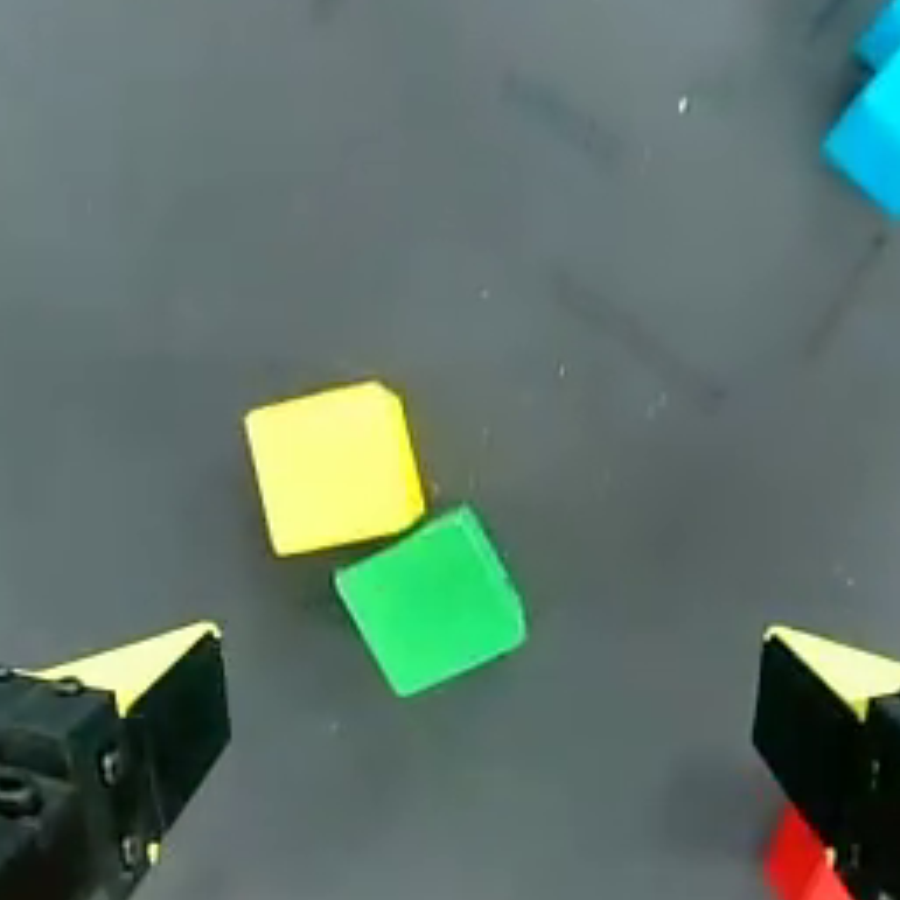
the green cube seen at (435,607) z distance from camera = 144 mm
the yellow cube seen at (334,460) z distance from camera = 148 mm
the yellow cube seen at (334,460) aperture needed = 33 mm
